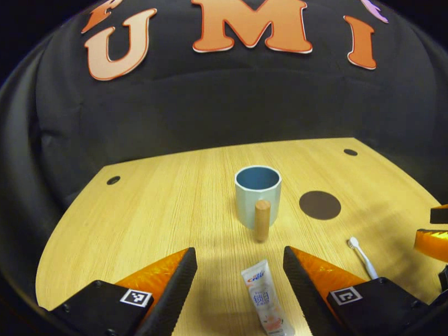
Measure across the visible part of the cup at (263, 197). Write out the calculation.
Actual size ≈ 7.2 cm
Endpoints: (236, 197), (279, 197)
Apparent size = 279 - 236 = 43 px
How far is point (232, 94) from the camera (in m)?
0.51
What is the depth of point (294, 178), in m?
0.45
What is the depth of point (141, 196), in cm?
43.6
